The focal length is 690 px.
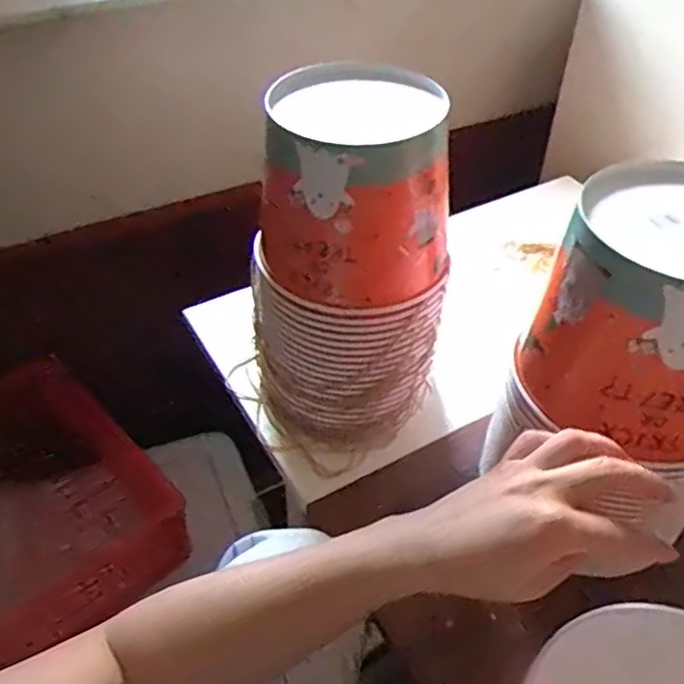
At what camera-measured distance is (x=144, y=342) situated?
113.8cm

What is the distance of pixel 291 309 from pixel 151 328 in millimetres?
612

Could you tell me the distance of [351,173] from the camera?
466 millimetres

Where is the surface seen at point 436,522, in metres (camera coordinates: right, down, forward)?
(0.051, 0.098, 0.375)

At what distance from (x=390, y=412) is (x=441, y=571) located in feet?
0.87

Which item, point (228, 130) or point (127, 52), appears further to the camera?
point (228, 130)

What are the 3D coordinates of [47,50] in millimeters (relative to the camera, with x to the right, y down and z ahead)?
(-355, -352, 832)

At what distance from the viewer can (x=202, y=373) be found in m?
1.26

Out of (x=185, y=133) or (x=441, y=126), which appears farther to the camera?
(x=185, y=133)

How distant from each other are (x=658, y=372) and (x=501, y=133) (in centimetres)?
83.6

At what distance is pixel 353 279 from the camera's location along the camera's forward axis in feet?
1.72

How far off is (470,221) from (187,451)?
60.2 cm

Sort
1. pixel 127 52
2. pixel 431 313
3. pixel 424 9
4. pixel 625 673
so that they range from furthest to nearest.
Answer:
1. pixel 424 9
2. pixel 127 52
3. pixel 431 313
4. pixel 625 673

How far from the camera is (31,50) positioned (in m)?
0.83

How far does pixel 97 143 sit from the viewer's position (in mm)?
1088

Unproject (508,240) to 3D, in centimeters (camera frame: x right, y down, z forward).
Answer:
(20.9, -12.8, 86.4)

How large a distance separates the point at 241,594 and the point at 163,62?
2.570 ft

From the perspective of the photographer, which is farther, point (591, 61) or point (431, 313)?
point (591, 61)

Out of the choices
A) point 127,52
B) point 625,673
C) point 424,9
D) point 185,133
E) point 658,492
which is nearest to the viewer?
point 658,492

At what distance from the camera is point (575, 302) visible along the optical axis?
1.382 feet

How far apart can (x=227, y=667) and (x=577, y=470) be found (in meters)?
0.22

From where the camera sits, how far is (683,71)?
104.6 cm

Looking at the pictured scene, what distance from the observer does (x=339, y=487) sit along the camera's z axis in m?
0.60
